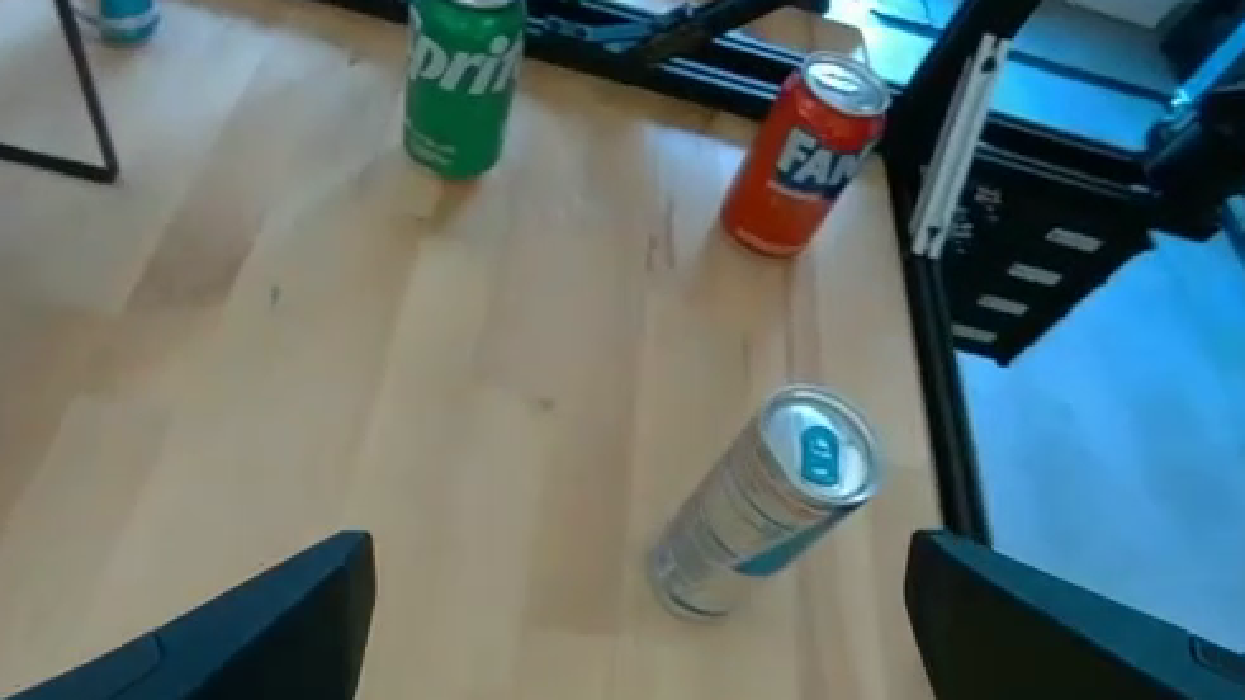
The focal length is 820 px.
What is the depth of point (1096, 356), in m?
1.89
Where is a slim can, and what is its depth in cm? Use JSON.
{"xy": [792, 478], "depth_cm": 30.5}
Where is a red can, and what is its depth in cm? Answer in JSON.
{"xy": [820, 133], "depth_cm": 47.1}
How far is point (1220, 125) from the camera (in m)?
0.62
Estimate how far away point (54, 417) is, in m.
0.40
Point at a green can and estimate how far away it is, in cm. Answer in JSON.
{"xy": [465, 11], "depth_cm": 43.8}
